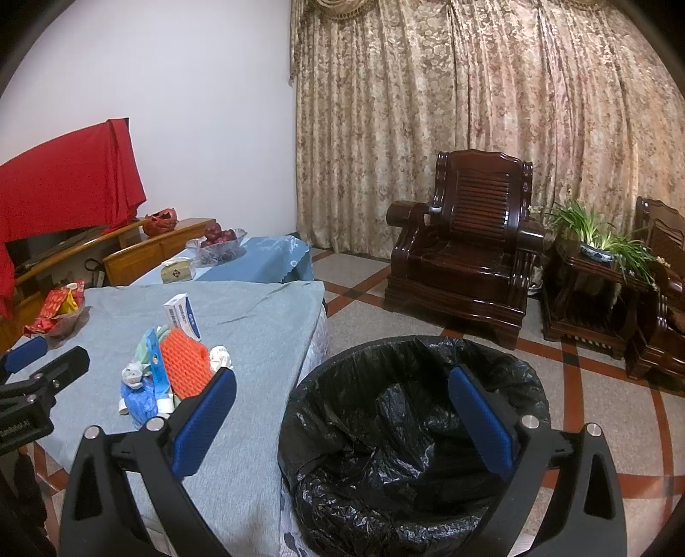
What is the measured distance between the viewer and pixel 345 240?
2.584m

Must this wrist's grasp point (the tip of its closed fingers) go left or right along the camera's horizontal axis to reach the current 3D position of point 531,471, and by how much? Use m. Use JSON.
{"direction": "right", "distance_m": 0.048}

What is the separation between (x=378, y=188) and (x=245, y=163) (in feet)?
4.062

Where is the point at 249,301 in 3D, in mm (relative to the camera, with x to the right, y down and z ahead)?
(-235, 23, 637)

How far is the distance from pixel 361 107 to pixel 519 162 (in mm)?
1435

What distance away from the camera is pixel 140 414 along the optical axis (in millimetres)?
273

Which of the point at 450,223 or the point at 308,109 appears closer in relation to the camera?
the point at 450,223

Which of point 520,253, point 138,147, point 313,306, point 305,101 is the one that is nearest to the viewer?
point 313,306

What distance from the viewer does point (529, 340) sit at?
117.4 cm

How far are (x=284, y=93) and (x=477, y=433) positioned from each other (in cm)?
307.7

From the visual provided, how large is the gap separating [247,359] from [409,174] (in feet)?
6.723

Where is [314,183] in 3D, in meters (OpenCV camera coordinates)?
(-0.290, -1.123, 2.550)

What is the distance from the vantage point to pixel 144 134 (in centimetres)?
124.8

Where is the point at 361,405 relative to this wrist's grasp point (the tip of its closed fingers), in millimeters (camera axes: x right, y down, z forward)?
(29, 148, 277)

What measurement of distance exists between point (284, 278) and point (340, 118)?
1.838 meters

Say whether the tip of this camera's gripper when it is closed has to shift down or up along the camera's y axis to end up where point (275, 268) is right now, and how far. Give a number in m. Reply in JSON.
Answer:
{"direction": "up", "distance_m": 0.132}

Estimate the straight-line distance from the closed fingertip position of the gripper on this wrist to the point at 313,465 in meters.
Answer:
0.176

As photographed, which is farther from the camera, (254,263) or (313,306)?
(254,263)

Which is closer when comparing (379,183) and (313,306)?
(313,306)

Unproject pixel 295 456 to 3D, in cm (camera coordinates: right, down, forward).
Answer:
(-4.8, 16.8, 23.0)

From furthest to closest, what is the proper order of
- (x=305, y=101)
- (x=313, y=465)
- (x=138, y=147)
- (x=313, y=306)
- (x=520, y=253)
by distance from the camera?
(x=305, y=101)
(x=138, y=147)
(x=520, y=253)
(x=313, y=306)
(x=313, y=465)

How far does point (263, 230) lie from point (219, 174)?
2.423 ft

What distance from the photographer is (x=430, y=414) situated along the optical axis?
42.7 centimetres

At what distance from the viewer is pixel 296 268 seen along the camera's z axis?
1.234 metres

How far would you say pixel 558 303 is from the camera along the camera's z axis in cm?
106.8

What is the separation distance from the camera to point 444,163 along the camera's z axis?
1.611m

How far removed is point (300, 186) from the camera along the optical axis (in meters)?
2.664
